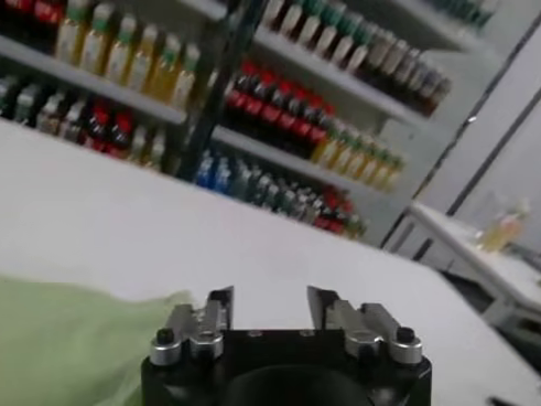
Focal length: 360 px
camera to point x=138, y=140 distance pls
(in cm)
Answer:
125.1 cm.
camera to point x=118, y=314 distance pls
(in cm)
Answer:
31.4 cm.
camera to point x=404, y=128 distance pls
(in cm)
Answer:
175.6 cm.
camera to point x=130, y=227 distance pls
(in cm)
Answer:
43.1 cm.
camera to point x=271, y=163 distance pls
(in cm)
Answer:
168.6 cm.
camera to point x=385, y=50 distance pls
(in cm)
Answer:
137.5 cm.
